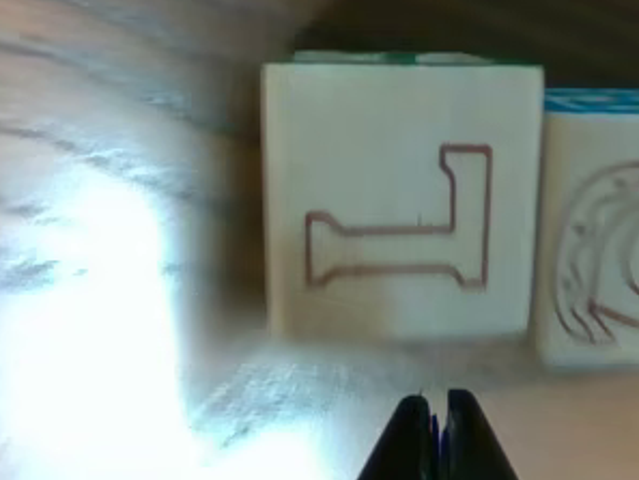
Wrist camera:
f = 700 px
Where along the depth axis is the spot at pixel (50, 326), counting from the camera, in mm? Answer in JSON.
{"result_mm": 117}
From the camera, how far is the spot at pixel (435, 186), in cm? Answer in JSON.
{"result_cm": 7.8}
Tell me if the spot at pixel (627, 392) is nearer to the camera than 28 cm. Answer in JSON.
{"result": true}
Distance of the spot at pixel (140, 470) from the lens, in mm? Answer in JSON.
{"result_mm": 125}
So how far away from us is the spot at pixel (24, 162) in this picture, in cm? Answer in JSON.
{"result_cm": 10.9}
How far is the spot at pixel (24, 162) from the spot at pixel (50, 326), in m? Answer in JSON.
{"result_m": 0.026}
